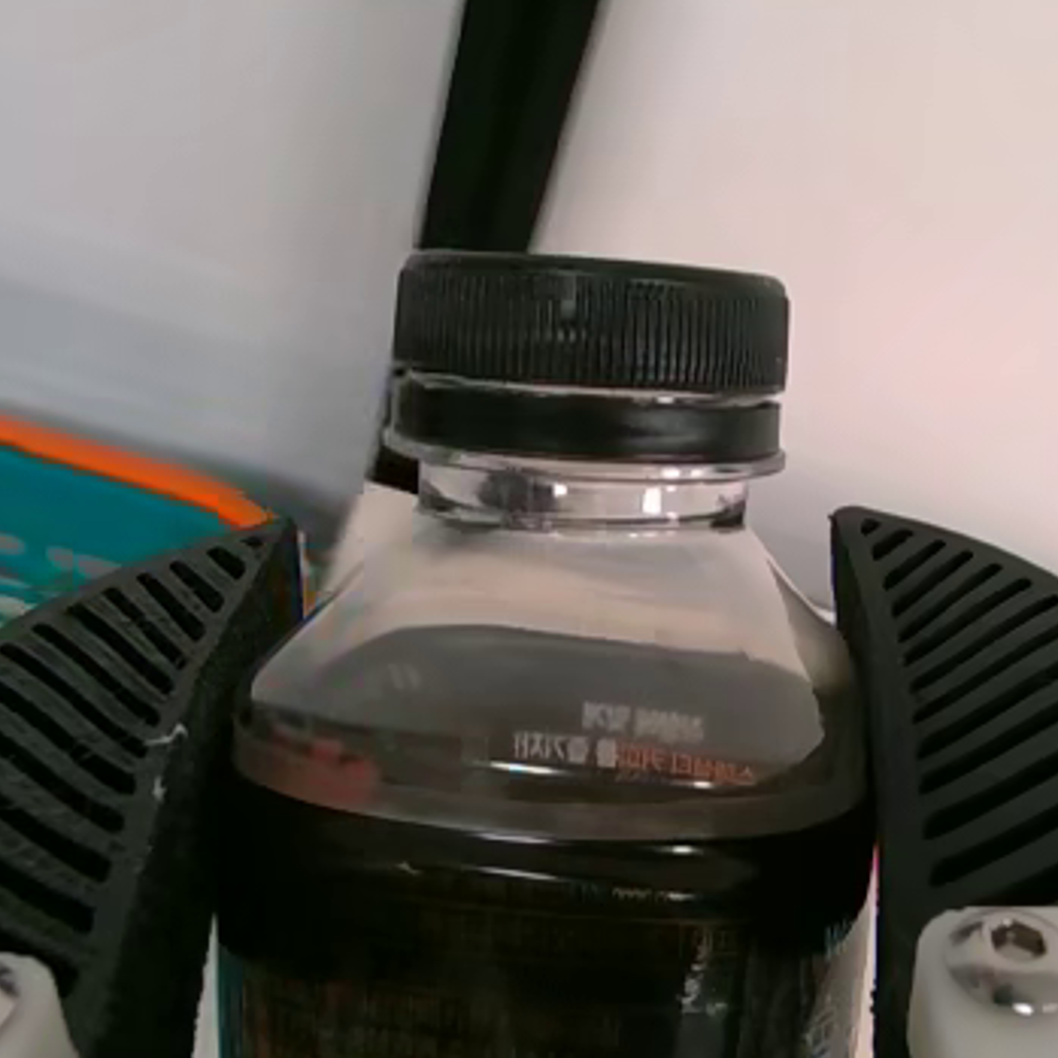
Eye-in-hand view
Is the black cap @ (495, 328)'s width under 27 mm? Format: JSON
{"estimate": true}
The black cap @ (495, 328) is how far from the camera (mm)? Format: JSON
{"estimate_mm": 102}
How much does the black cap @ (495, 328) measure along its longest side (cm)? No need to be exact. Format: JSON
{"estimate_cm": 4}
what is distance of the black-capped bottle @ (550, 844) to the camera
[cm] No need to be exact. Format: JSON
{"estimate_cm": 8}
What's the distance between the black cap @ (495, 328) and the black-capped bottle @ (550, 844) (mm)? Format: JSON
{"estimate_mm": 44}
